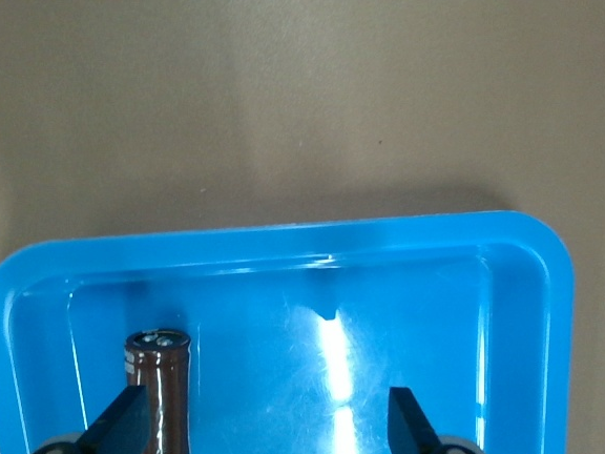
remaining TCP advance to the dark brown capacitor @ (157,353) - 0.6 in
pre-approach fingertip alignment for the dark brown capacitor - Left: 2.0 in, up: 0.7 in
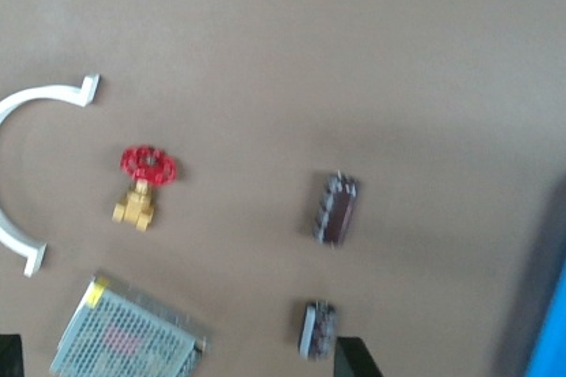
remaining TCP advance to the red valve wheel - 12.3 in
pre-approach fingertip alignment for the red valve wheel - Left: 1.9 in, up: 1.5 in
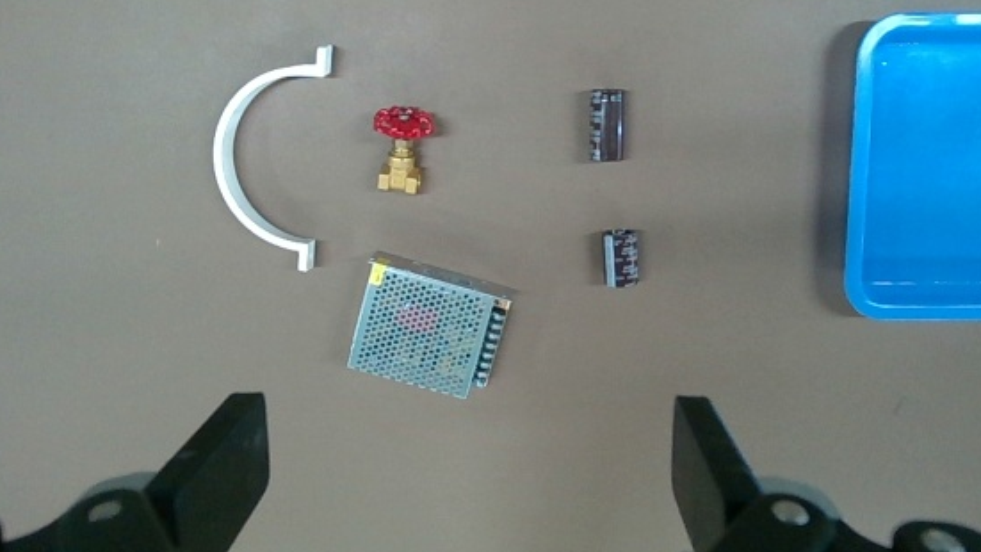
remaining TCP advance to the red valve wheel - 16.8 in
pre-approach fingertip alignment for the red valve wheel - Left: 3.3 in, up: 2.7 in
